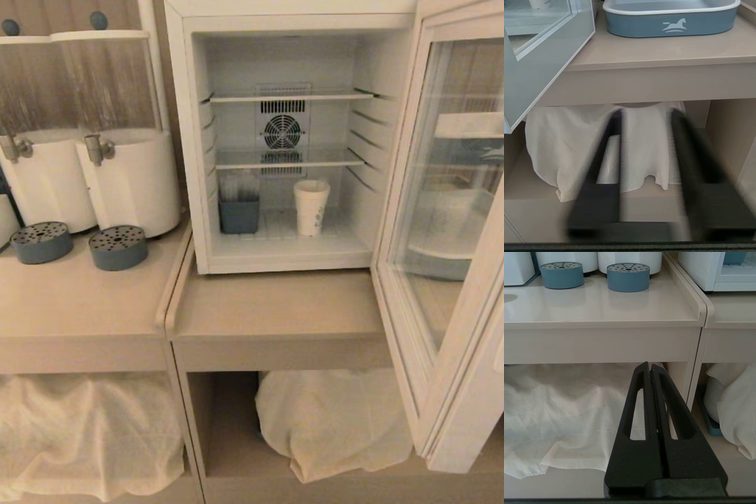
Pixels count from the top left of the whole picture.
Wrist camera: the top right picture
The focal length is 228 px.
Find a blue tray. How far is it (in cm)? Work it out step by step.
Position in the image: (671, 17)
Opposite edges: (606, 19), (734, 19)
Size in the image = 734 - 606 = 128 px
Actual size ≈ 31.7 cm
Depth = focal length × actual size / size in the image = 228 × 31.7 / 128 = 56.5 cm
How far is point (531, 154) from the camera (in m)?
0.76
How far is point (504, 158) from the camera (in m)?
0.86
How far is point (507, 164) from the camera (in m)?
0.88
